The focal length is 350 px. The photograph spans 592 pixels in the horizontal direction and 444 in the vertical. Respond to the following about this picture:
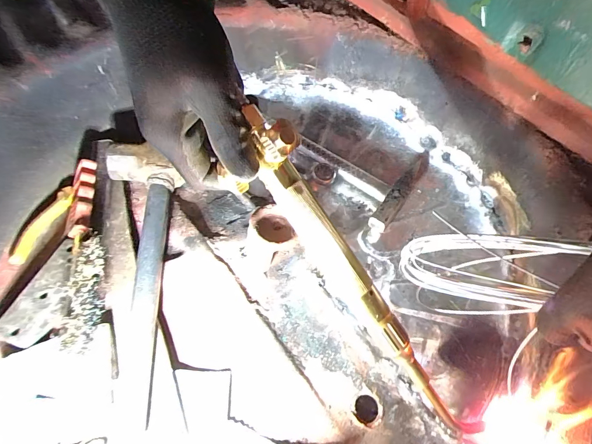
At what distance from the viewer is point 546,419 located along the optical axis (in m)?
0.288

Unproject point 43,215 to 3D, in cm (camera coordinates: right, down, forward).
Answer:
(-30.6, -0.8, 41.9)

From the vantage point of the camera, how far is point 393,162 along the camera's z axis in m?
0.484

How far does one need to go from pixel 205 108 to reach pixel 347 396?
303 millimetres

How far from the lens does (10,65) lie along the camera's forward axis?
380 millimetres

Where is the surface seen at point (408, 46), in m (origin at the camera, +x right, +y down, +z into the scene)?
(0.139, -0.217, 0.428)

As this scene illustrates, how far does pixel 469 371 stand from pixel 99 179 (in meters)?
0.476

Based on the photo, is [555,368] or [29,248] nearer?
[555,368]

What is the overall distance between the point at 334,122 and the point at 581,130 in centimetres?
29.1

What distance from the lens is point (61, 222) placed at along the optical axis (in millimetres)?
436

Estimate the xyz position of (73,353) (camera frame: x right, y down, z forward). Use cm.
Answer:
(-20.8, 12.2, 32.2)

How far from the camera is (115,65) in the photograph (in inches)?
17.30

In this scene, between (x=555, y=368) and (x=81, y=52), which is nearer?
(x=555, y=368)

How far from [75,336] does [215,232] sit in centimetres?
16.9

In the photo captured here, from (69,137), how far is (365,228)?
0.402 metres

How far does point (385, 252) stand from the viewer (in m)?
0.415

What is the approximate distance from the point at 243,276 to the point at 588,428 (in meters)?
0.306

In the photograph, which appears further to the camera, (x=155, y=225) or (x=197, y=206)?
(x=197, y=206)

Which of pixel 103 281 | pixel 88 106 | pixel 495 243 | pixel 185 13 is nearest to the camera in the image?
pixel 185 13

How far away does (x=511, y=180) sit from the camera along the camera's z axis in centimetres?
38.9

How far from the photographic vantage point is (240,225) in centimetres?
41.3

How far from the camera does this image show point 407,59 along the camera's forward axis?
43.7 cm

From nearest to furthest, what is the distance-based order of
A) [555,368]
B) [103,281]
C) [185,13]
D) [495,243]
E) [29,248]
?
1. [185,13]
2. [495,243]
3. [555,368]
4. [103,281]
5. [29,248]
